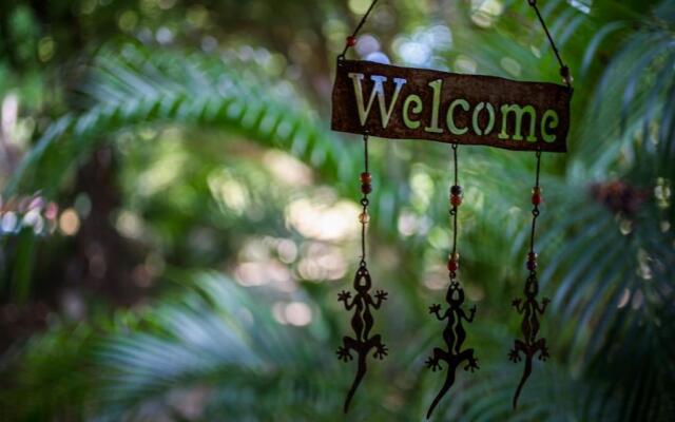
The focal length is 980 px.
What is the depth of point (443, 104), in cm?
101.3
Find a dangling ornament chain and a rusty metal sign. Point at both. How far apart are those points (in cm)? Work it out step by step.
Dangling ornament chain: pixel (363, 296), depth ≈ 102.0 cm
Rusty metal sign: pixel (449, 107), depth ≈ 101.5 cm
Gap in the image plane ≈ 21.6 cm
Depth gap = 102.0 - 101.5 = 0.5 cm
Straight-line distance = sqrt(gap in the image plane^2 + depth gap^2) = sqrt(21.6^2 + 0.5^2) = 21.6 cm
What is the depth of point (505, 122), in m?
1.029
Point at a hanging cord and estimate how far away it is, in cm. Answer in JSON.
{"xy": [454, 215], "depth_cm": 109.3}
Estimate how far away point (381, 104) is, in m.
0.996
